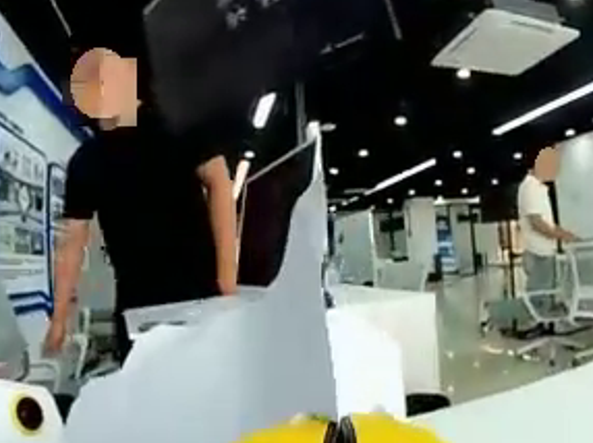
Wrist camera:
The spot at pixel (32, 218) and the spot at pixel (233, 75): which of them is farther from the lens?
It's the spot at pixel (32, 218).

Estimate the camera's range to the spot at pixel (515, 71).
It's about 3.2 m away.

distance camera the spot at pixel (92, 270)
Around 4.0 m.

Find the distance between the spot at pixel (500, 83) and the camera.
Roughly 4.0 m from the viewpoint.

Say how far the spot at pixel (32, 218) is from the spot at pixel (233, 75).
Around 2.7 m, point to point.

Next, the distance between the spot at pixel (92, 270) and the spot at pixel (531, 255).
Just about 3.9 m.

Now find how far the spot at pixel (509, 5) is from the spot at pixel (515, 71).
It's about 0.9 m.

